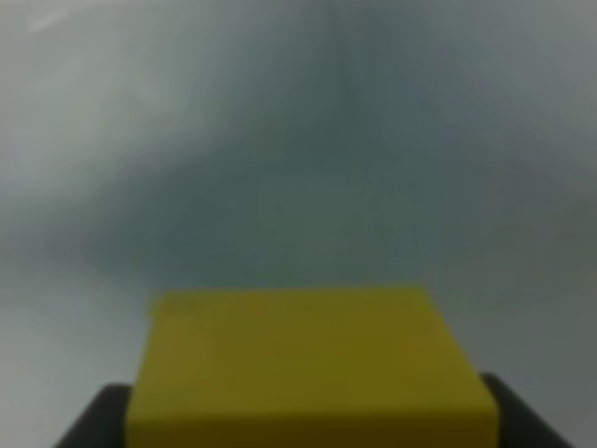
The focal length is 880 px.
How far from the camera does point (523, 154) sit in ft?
0.59

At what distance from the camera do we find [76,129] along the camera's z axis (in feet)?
0.57

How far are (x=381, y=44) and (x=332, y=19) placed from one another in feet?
0.04

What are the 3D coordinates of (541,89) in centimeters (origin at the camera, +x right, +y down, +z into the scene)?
(4.8, -2.7, 17.8)

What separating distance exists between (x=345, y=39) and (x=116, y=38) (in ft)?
0.15

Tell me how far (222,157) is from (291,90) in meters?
0.02

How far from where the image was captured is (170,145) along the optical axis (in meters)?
0.17

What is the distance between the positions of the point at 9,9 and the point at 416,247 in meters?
0.09

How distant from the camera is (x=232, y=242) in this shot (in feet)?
0.59

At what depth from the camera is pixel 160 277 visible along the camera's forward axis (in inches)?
7.09

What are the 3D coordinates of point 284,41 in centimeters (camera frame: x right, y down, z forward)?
(-0.3, -3.6, 17.3)

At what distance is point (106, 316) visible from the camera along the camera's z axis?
0.592ft

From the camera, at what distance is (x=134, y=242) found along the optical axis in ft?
0.58

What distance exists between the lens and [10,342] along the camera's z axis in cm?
18.0

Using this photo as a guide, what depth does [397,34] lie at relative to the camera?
17.4 cm

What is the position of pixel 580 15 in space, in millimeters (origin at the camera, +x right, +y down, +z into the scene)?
(55, -41, 176)

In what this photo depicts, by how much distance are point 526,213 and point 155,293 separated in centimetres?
7.8

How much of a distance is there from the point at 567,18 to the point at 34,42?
4.11 inches
